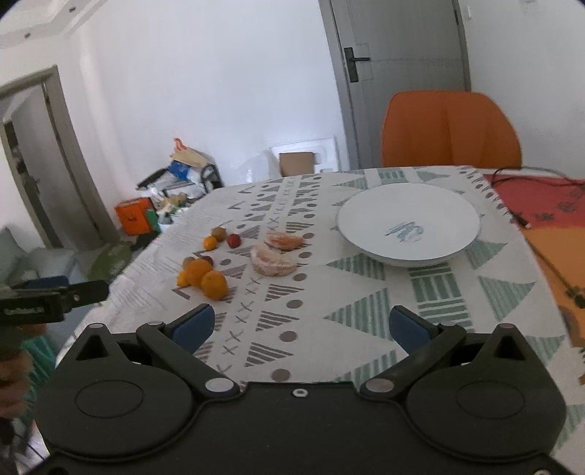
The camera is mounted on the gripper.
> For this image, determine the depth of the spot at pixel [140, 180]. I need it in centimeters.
Approximately 225 cm.
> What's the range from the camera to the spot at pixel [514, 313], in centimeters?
Maybe 22 cm.
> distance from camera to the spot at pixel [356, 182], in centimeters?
Estimated at 56 cm.
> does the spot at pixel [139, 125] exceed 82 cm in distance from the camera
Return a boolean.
true
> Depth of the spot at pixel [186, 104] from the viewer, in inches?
Close to 70 in.
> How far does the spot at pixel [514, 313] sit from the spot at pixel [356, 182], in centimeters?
Just about 41 cm.
